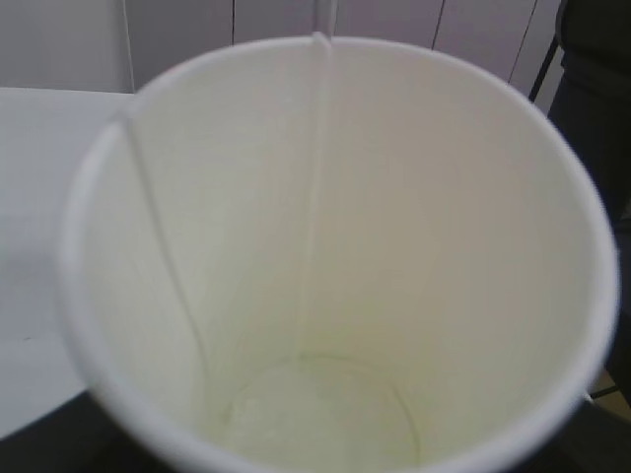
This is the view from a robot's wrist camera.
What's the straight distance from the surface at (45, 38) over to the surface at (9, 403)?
~81.7 centimetres.

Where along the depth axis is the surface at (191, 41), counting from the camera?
~107.0 centimetres.

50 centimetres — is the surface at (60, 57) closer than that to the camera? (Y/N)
N.

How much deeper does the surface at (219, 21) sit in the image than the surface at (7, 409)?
~78.0 centimetres.

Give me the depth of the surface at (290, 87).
~8.5 centimetres.

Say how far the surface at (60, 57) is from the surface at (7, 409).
~82.6 centimetres.

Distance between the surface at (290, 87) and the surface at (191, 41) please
~108.5 centimetres.

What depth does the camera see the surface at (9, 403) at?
~26.1 centimetres.

